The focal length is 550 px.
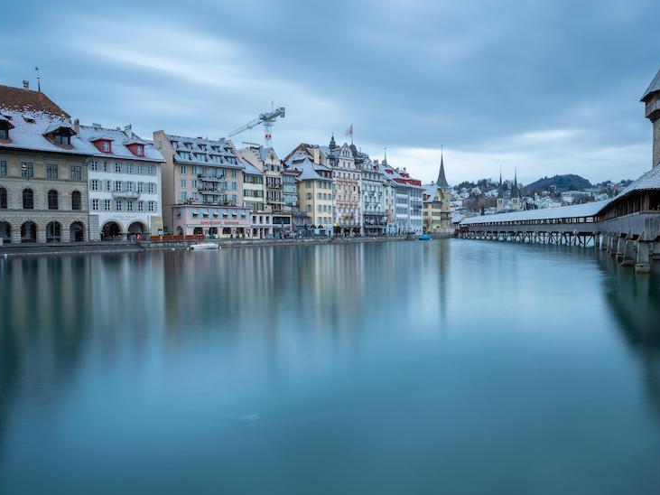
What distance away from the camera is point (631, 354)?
1121 centimetres

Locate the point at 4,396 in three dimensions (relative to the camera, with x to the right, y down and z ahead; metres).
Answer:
(-5.08, 2.31, 9.04)

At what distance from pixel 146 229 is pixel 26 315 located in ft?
141

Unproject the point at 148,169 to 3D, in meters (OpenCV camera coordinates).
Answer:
(-18.54, -8.15, 57.16)

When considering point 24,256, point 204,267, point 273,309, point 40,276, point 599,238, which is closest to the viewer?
point 273,309

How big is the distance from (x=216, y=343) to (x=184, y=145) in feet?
189

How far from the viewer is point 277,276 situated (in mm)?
27960

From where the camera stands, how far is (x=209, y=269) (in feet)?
106

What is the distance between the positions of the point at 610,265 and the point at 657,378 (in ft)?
87.0

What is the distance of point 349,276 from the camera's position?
27.9m

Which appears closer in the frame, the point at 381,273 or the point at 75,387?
the point at 75,387

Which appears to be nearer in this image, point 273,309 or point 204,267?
point 273,309

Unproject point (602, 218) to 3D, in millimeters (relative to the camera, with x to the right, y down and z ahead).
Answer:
(25465, -2767, 49239)

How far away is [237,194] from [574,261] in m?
43.4

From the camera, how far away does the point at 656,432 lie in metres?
7.06

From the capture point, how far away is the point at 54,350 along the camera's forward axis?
1197cm

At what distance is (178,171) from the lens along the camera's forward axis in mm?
64646

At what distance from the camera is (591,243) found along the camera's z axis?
237 ft

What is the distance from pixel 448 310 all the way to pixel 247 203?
5644cm

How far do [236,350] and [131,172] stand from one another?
48.2 metres

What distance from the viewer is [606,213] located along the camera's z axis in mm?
46111

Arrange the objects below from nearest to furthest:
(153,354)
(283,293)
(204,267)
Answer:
(153,354), (283,293), (204,267)
